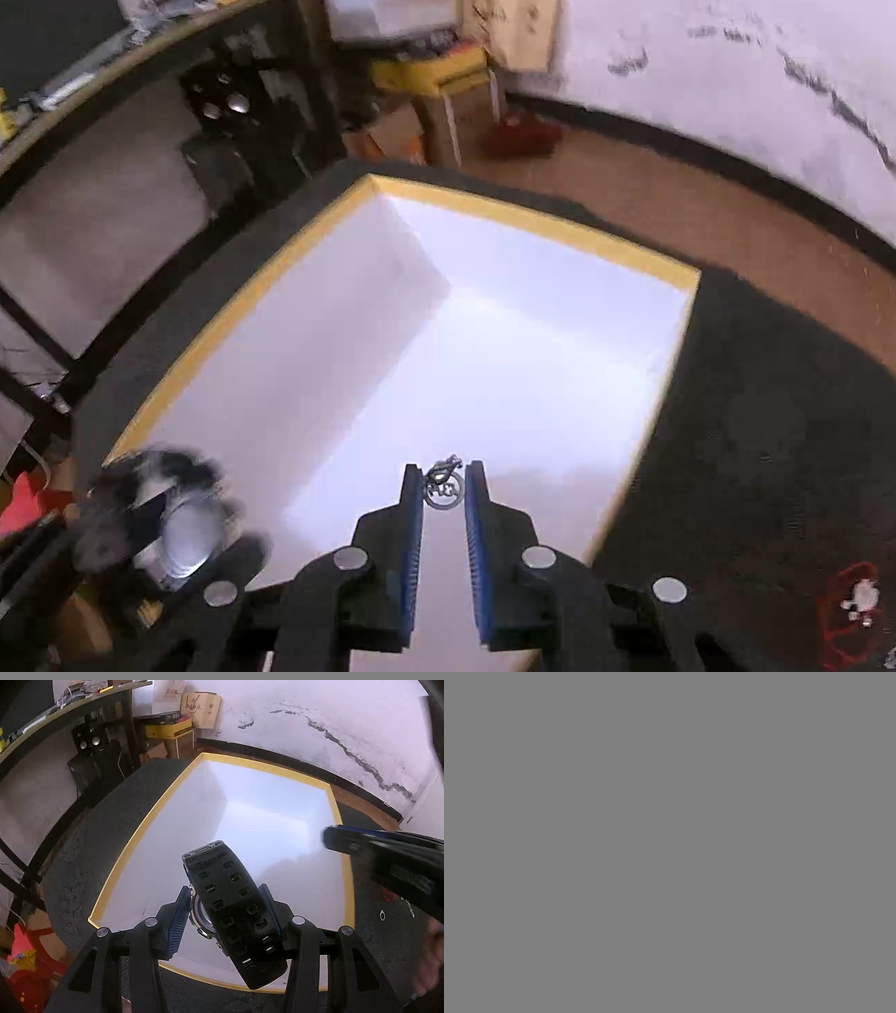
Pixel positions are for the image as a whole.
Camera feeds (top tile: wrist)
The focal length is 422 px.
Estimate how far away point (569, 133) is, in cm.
133.2
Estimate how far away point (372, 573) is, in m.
0.078
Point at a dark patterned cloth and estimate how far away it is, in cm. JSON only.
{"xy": [787, 406], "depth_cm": 25.4}
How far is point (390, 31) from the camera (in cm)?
89.3
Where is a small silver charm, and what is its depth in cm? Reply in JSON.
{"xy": [444, 483], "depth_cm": 13.5}
